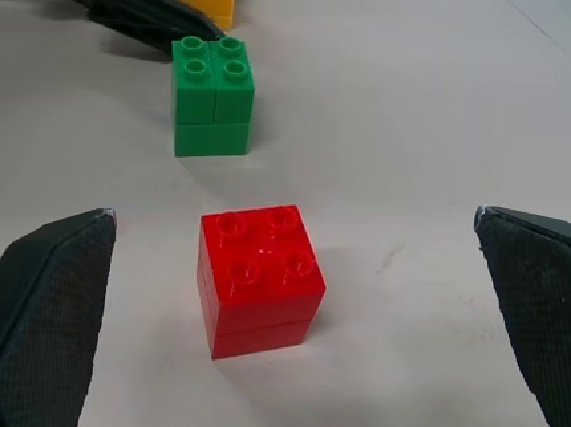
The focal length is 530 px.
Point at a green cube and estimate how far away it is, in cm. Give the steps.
Location: (231, 65)
Endpoints: (230, 37), (235, 123)
Apparent size = sqrt((235 - 230)**2 + (123 - 37)**2) = 86 px
True size ~ 3.6 cm
Distance = focal length * true size / apparent size = 530 * 3.6 / 86 = 22.2 cm
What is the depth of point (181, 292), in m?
0.179
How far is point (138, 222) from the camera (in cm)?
19.6
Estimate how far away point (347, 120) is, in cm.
24.2
